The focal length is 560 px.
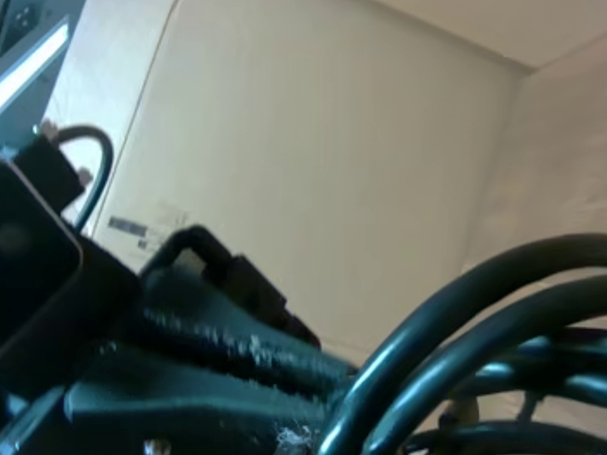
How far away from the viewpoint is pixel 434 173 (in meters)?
1.089

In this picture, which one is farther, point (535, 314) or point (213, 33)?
point (213, 33)

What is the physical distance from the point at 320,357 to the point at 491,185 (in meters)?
0.975

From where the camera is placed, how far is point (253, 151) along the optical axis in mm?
1067

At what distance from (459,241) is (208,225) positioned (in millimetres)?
486

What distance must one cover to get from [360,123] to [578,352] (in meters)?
1.018

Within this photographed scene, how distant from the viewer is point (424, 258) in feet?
3.593

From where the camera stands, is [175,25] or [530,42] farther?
[175,25]

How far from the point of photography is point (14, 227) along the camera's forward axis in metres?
0.147

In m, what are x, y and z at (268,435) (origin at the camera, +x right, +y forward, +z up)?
(-0.008, 0.133, -0.049)

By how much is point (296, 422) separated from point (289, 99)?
0.981 m

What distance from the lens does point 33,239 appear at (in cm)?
15.1

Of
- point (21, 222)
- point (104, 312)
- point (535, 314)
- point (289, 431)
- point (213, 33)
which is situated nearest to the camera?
point (535, 314)

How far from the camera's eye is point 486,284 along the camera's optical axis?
8.3 centimetres

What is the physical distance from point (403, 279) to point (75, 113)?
679 mm

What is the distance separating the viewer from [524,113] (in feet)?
3.281

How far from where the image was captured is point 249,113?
3.488 ft

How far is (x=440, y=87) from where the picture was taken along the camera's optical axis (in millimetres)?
1075

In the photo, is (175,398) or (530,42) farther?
(530,42)

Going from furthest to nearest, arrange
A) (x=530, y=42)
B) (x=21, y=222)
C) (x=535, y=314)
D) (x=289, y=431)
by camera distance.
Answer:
(x=530, y=42), (x=21, y=222), (x=289, y=431), (x=535, y=314)

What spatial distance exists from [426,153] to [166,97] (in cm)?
49.2

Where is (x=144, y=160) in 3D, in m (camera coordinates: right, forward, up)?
(-0.285, 1.061, 0.121)

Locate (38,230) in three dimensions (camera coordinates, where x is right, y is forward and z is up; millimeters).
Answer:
(-68, 152, -1)
